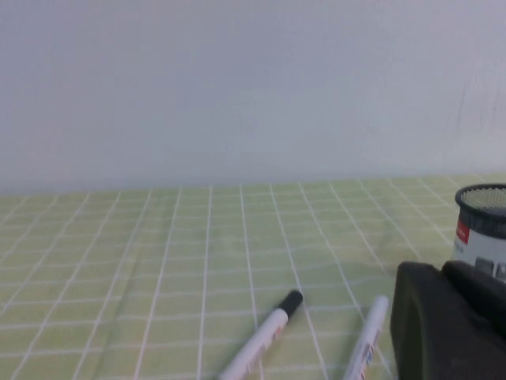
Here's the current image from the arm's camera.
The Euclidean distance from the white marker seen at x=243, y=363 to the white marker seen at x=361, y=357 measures 4 inches.
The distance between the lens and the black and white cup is 16 inches.
